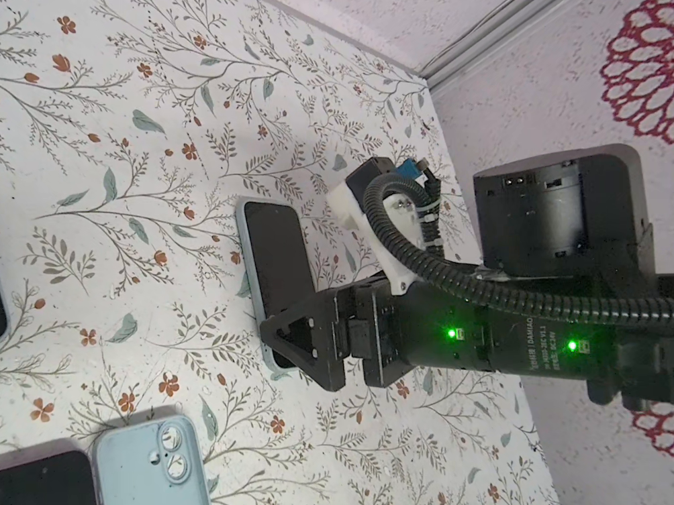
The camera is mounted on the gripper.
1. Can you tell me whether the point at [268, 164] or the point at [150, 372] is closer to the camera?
The point at [150, 372].
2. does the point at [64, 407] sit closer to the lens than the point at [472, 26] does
Yes.
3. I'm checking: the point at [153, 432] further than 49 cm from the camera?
No.
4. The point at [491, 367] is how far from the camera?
Roughly 32.2 cm.
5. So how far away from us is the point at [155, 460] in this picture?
Roughly 27.6 cm.
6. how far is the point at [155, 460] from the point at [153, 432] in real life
Roughly 1.7 cm.
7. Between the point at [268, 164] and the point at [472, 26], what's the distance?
Roughly 52.0 cm.
